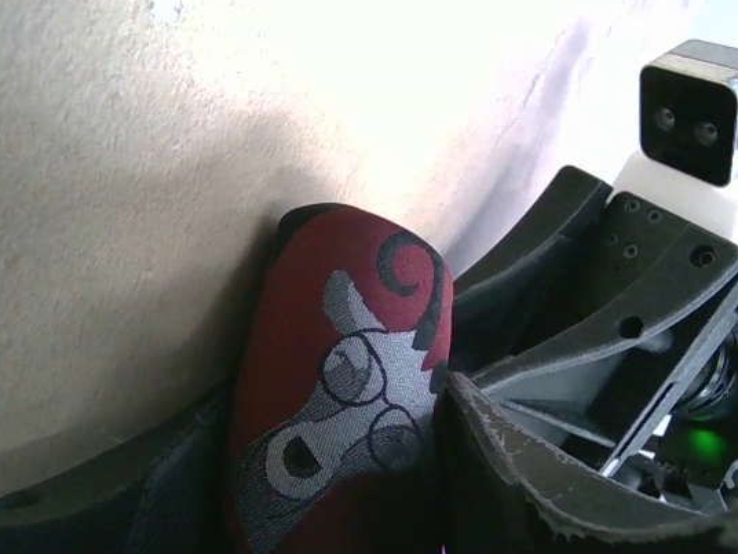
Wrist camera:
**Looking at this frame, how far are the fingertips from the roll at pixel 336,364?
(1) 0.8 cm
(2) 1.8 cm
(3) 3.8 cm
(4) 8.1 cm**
(3)

